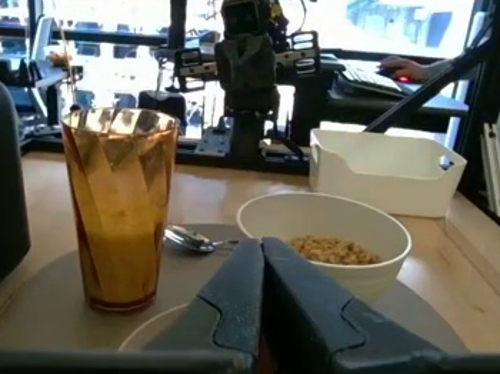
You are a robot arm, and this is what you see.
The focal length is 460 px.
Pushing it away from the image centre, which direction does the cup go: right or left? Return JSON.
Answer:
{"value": "left"}
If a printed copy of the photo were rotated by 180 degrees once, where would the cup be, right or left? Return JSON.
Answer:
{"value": "right"}
